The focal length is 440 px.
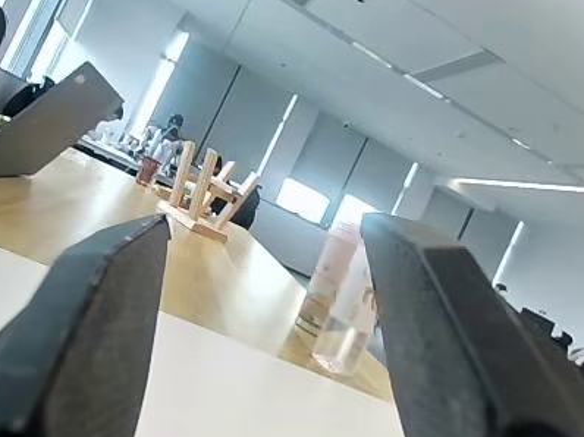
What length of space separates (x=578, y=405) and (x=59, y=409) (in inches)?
2.59

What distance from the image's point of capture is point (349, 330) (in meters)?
0.571

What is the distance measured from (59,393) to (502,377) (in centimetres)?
5.8

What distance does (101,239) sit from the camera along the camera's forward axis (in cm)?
7.6

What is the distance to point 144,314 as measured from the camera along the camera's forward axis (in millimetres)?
87

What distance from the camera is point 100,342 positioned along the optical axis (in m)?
0.067

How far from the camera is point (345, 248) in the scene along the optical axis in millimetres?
607

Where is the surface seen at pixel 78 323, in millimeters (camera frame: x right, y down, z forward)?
(-30, 15, 61)

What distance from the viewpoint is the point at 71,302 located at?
2.46 inches

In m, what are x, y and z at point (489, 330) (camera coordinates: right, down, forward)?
(0.028, 0.016, 0.066)

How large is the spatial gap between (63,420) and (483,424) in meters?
0.054

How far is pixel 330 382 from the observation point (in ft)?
1.630

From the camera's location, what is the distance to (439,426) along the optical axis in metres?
0.070

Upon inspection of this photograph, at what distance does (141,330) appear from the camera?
85mm

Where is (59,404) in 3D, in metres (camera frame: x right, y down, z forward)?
(-0.030, 0.024, 0.056)
